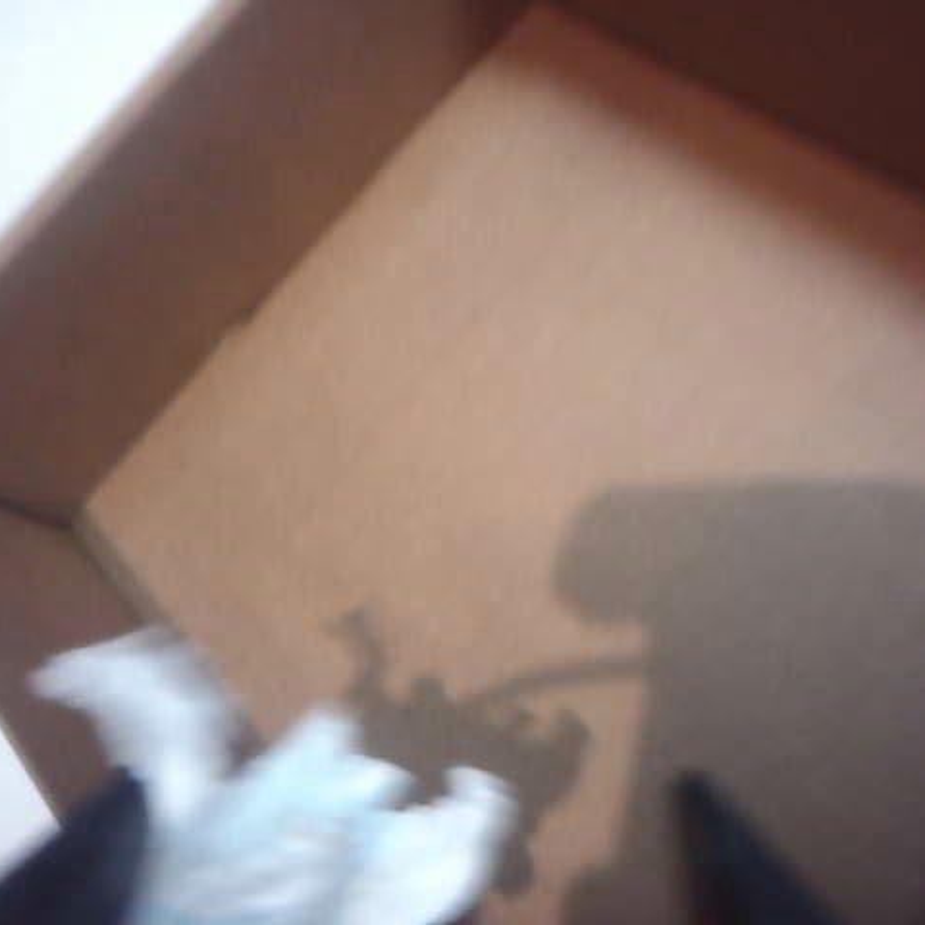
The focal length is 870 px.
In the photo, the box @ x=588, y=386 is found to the right of the gripper.
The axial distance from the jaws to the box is 11.0 centimeters.
